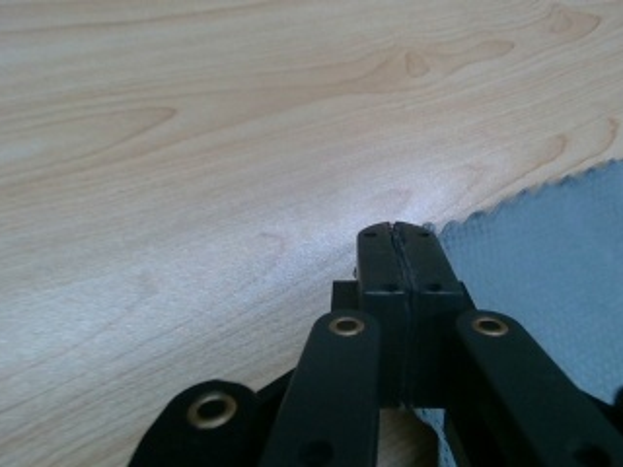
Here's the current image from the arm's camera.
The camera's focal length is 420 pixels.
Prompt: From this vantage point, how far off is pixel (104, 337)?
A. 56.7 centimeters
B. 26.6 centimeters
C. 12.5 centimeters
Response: C

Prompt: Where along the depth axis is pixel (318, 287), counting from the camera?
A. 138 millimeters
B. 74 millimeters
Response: A

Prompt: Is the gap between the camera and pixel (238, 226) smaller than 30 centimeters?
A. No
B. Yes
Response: B

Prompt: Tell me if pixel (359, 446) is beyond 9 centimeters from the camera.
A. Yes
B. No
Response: B

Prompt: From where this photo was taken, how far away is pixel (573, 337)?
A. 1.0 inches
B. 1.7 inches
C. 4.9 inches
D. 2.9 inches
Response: C

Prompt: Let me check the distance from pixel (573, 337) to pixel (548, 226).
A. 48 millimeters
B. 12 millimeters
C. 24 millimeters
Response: A

